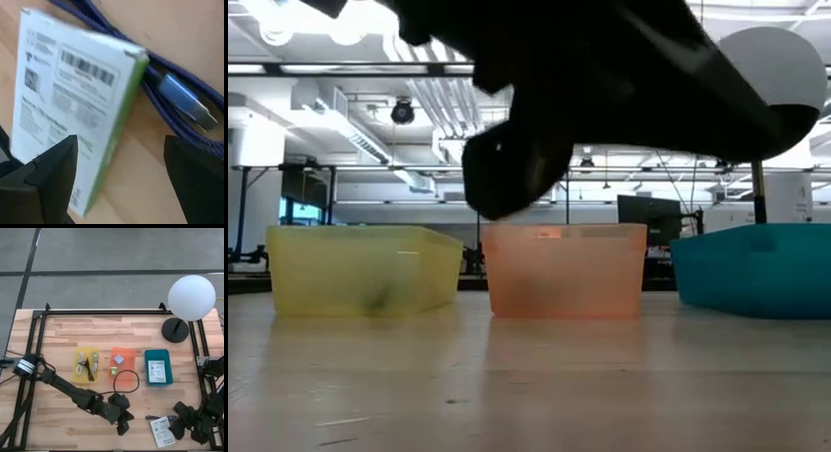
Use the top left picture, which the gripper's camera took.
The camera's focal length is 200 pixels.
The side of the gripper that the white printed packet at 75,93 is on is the left.
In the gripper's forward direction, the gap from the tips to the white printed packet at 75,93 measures 1.0 centimeters.
